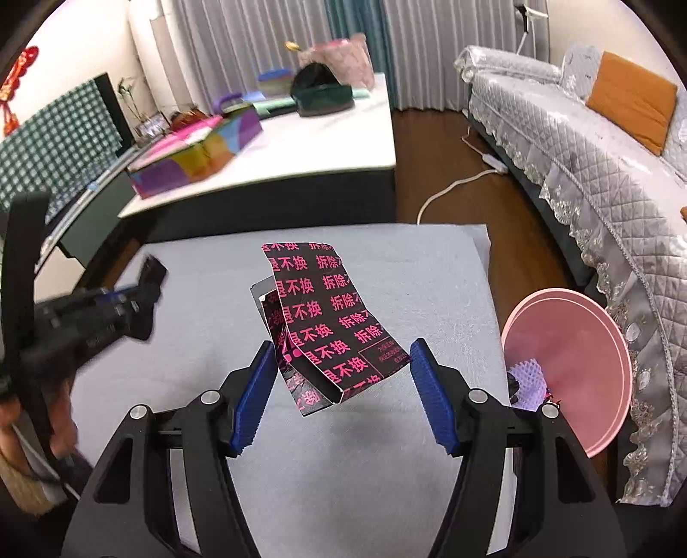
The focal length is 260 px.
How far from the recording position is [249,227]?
16.17 inches

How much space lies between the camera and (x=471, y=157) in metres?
1.088

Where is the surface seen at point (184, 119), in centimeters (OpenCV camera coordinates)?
(-35.0, -35.8, 42.2)

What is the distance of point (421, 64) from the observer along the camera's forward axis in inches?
54.32

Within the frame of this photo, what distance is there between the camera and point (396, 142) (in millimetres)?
1287

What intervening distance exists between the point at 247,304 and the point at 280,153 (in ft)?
0.822

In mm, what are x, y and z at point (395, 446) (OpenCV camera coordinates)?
(47, 146, 199)

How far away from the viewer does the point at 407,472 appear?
0.594 ft

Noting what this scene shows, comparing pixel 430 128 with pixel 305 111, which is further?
pixel 430 128

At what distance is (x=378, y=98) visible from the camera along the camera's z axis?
1.907 ft

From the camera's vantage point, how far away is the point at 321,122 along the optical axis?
474 millimetres

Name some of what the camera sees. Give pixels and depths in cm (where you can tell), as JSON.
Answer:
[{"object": "black-and-pink printed carton", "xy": [326, 326], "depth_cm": 11.4}, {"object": "pink bin", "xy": [601, 412]}]

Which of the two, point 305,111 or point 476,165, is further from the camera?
point 476,165

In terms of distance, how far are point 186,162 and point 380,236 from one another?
1.142 feet

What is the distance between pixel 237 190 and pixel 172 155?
15.9 centimetres

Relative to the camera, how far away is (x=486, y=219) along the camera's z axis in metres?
0.797

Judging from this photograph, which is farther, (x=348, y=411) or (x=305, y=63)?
(x=305, y=63)

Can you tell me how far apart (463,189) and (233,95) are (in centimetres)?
93.1
